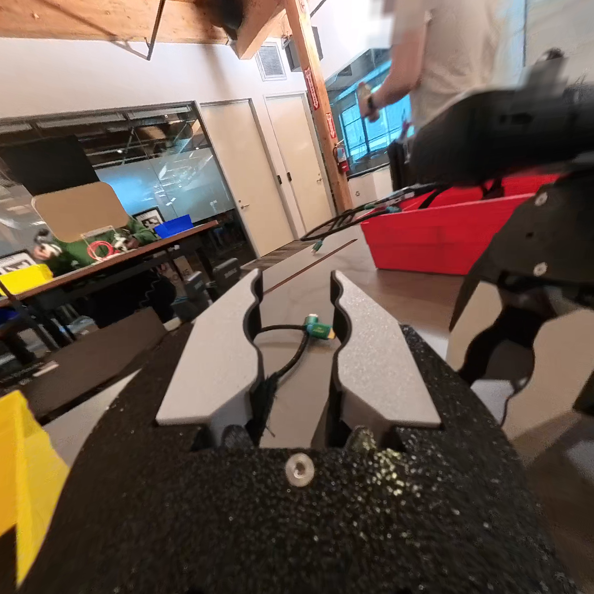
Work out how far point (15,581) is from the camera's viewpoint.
16.9 cm.

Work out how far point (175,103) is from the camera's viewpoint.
340.2 cm.

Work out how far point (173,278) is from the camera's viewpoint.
319.6 cm.

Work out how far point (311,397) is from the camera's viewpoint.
24.5 cm.

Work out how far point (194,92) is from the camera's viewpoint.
352.7 cm.

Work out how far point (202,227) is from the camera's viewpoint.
164.9 cm.

